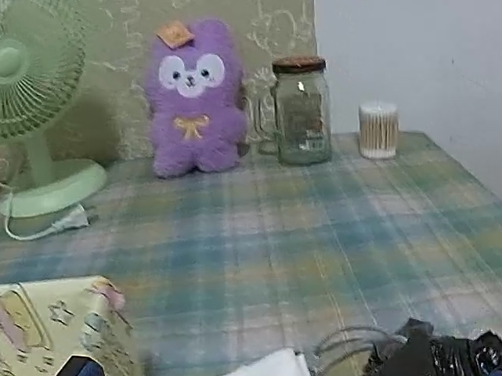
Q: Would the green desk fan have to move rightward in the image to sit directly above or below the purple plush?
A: yes
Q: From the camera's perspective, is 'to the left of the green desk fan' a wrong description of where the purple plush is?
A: yes
